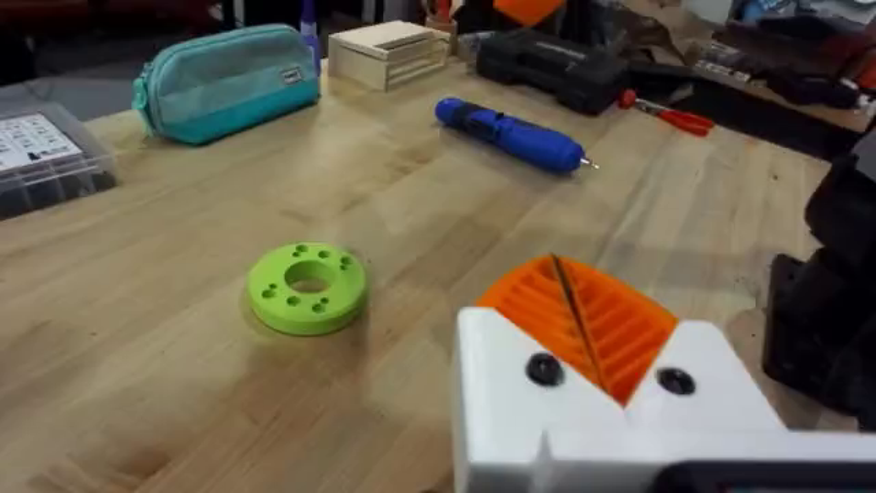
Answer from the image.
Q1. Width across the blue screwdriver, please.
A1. roughly 1.8 in

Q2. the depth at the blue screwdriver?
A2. roughly 24.7 in

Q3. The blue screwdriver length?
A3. roughly 8.3 in

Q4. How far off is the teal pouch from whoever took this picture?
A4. roughly 22.3 in

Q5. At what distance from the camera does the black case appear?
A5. roughly 31.8 in

